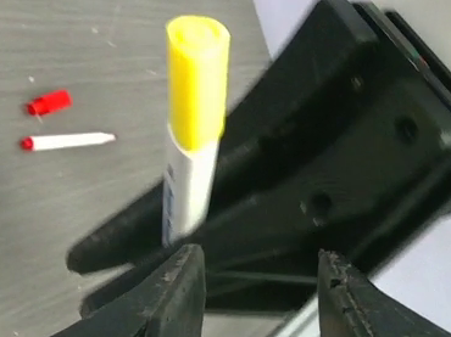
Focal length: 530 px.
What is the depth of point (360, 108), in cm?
16.6
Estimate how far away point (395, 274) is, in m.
0.721
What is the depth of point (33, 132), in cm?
37.7
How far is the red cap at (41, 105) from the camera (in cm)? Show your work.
True size: about 3.3 cm
Edges: (26, 111), (69, 96)
Size in the image = sqrt((69 - 26)^2 + (111 - 96)^2) = 46 px
Depth = focal length * true size / size in the image = 530 * 3.3 / 46 = 38.0 cm
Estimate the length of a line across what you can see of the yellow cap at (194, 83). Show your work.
True size: about 1.3 cm
Edges: (170, 84), (227, 82)
Size in the image = sqrt((227 - 170)^2 + (84 - 82)^2) = 57 px
